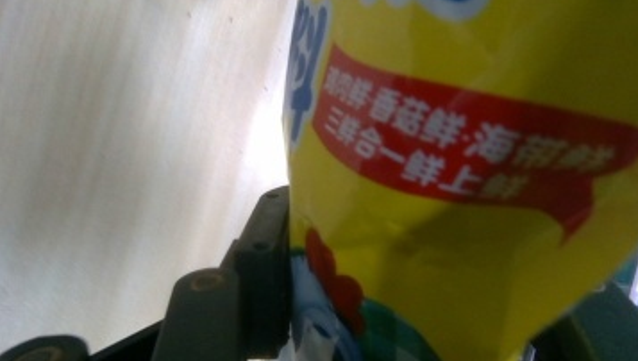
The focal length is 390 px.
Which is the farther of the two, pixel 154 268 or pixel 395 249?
pixel 154 268

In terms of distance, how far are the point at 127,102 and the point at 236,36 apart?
67mm

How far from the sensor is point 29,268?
152mm

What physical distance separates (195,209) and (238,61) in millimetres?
82

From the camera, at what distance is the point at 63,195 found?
15.5cm

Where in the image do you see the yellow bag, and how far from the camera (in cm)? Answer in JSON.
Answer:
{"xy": [485, 152], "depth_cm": 4.6}

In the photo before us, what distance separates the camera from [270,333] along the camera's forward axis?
7.7 centimetres

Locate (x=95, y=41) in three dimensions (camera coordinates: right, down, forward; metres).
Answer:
(-0.084, -0.052, 0.150)

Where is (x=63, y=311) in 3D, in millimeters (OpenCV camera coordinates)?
(-108, 56, 167)

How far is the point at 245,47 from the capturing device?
0.209 m

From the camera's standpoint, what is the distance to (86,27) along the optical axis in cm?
14.7

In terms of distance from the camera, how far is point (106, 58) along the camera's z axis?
15.5cm

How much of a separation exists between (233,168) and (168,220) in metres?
0.046

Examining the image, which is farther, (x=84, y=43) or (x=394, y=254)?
(x=84, y=43)

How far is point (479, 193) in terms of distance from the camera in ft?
0.159

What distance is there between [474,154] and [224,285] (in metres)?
0.048

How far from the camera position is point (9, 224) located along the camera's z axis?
0.143 metres

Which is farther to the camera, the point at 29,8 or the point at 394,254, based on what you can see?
the point at 29,8
